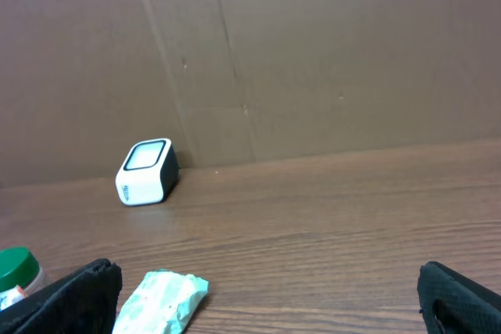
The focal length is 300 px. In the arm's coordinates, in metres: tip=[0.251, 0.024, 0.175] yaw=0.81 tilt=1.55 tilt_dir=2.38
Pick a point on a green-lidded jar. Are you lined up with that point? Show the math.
Green-lidded jar: at (9, 268)
Spot straight below the gripper: below the picture
Gap right in the picture ≈ -0.296 m
Gap up in the picture ≈ 0.160 m
Picture right, in the arm's axes = (cos(yaw), sin(yaw)) = (cos(0.81), sin(0.81)) = (0.689, 0.724)
Picture up, in the arm's axes = (-sin(yaw), cos(yaw)) = (-0.724, 0.689)
Move = gap right × picture right + gap up × picture up = -0.296 × (0.689, 0.724) + 0.160 × (-0.724, 0.689) = (-0.320, -0.104) m
New position = tip + move = (0.251, 0.024) + (-0.320, -0.104) = (-0.069, -0.080) m
Length of the move = √((-0.320)² + (-0.104)²) = 0.336 m
Lined up (within 0.02 m)? 0.336 ≥ 0.02, so no
